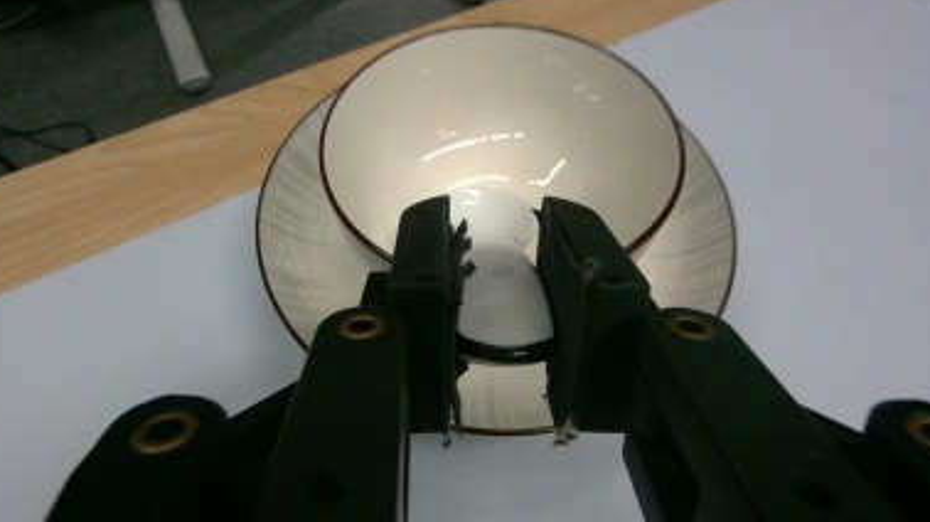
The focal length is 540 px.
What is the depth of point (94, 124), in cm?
117.8
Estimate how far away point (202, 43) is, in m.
1.329
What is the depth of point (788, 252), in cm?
22.7
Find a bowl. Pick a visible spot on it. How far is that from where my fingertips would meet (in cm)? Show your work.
Where the fingertips would meet: at (493, 236), depth ≈ 11.2 cm
Bowl: at (500, 116), depth ≈ 21.6 cm
Forward = object depth - fingertip depth = 21.6 - 11.2 = 10.4 cm
Right of the fingertips ≈ 1.2 cm
Down from the fingertips ≈ -4.6 cm
Total distance = √(forward² + right² + down²) = √(10.4² + 1.2² + (-4.6)²) = 11.4 cm
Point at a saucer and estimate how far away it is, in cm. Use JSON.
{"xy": [316, 262], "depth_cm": 20.4}
